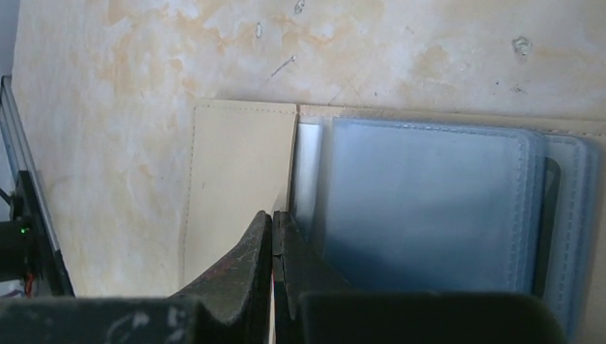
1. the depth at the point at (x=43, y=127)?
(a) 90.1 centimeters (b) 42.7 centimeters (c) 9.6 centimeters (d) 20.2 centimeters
b
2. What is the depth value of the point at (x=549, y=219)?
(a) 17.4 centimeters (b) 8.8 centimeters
b
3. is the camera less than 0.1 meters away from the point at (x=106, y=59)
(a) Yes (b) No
b
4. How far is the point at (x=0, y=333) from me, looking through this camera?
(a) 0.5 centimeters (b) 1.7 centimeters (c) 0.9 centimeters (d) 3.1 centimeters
d
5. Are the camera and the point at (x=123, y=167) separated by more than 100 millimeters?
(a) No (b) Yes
b
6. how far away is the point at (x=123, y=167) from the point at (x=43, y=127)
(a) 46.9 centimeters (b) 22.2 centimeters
b
